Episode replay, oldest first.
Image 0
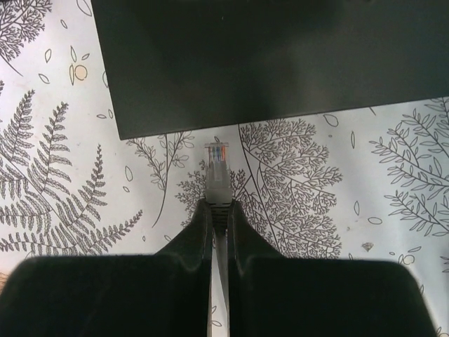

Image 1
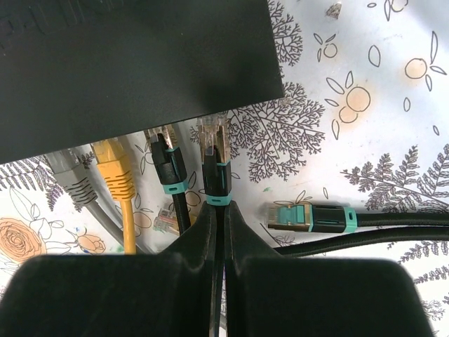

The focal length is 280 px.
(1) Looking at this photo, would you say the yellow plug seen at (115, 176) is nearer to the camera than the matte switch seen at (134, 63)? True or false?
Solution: false
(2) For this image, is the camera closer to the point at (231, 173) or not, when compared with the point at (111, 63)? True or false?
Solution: false
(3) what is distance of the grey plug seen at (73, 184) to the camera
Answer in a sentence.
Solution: Its depth is about 145 mm.
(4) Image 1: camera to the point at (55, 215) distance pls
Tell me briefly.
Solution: Close to 174 mm.
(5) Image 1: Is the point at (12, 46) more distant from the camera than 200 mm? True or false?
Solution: false
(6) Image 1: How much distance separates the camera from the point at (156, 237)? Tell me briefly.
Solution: 168 mm, roughly.
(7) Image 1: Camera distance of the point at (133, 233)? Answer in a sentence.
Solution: Its depth is about 152 mm.
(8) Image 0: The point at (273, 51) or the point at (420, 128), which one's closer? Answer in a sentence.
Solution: The point at (273, 51) is nearer.
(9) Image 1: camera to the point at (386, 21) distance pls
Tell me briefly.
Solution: 107 mm or so.
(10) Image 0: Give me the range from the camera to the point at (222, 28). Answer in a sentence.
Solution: Its depth is about 111 mm.
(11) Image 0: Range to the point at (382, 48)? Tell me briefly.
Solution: Approximately 107 mm.
